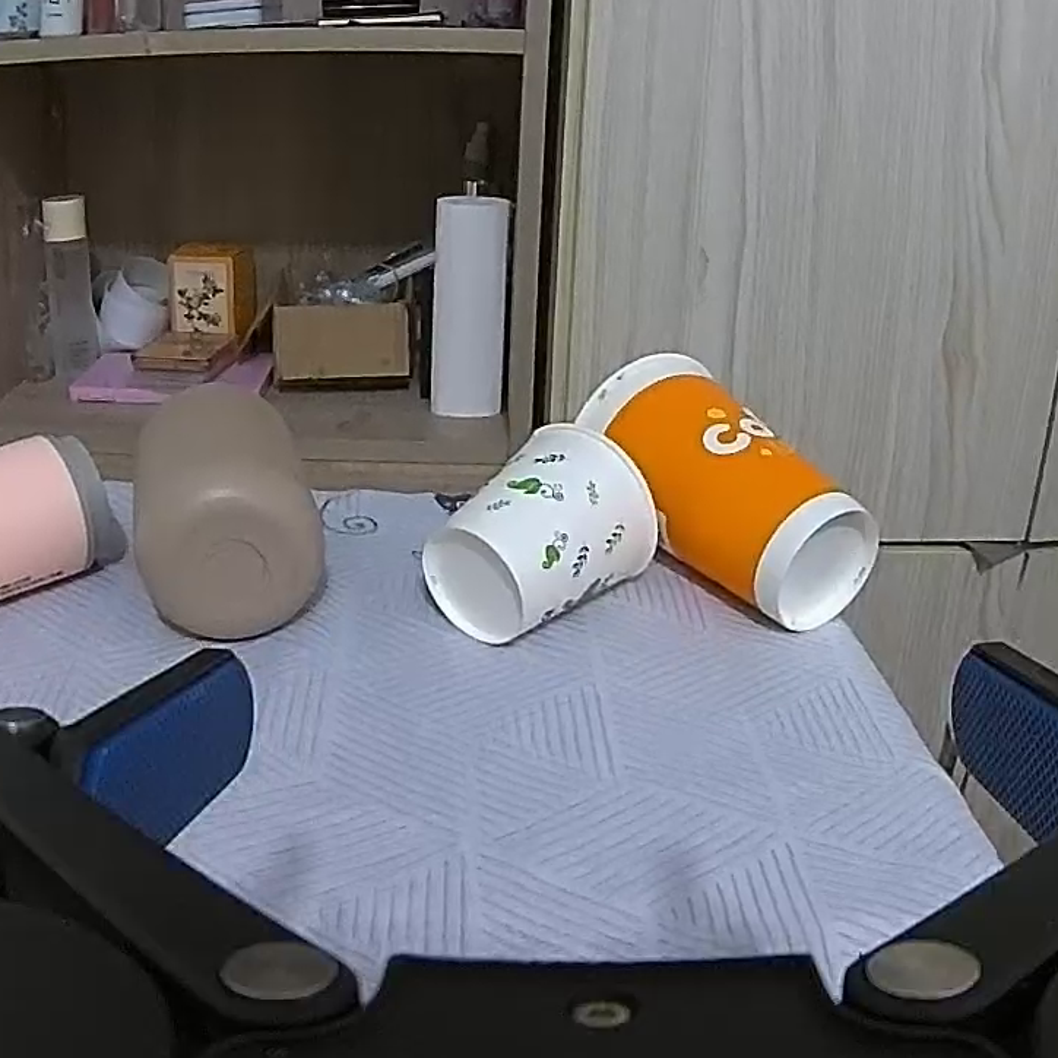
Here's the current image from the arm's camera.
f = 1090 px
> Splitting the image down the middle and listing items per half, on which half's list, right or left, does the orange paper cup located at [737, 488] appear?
Right
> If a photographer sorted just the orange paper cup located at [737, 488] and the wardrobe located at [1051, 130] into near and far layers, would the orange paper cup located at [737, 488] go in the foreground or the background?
The foreground
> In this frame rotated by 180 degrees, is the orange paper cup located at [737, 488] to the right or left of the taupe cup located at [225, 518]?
Left
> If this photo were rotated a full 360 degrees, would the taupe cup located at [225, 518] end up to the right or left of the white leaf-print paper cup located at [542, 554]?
Left
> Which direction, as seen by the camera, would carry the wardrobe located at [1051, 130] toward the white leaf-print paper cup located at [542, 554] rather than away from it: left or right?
Left
